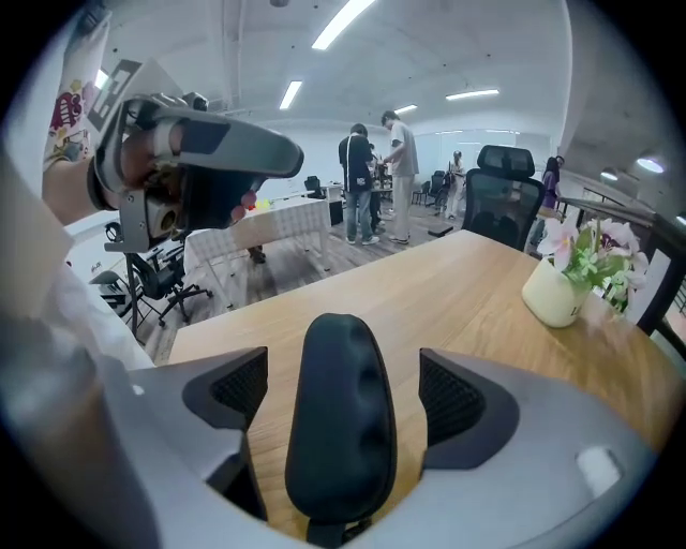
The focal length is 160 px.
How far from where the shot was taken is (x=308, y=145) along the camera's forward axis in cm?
441.3

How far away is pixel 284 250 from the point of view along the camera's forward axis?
265.0 cm

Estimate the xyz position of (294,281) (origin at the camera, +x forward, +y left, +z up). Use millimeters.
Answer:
(1853, 551, -106)

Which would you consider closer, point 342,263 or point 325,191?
point 342,263

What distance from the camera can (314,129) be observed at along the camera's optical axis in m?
4.219

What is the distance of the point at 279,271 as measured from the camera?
2.063 meters

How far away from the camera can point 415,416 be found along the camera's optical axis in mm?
108

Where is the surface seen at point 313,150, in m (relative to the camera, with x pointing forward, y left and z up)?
(4.558, 0.911, 4.016)

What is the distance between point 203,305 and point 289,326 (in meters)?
2.170

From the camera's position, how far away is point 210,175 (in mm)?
86

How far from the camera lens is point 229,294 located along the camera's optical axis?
1720 millimetres

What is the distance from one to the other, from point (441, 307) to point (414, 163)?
87.49 inches

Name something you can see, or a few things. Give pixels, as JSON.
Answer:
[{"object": "black case", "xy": [337, 429]}]

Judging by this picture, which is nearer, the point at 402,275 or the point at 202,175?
the point at 202,175

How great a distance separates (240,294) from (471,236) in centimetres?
207.9

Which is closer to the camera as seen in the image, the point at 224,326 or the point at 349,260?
the point at 224,326

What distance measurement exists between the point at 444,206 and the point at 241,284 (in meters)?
4.853

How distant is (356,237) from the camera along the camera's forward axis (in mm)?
2686
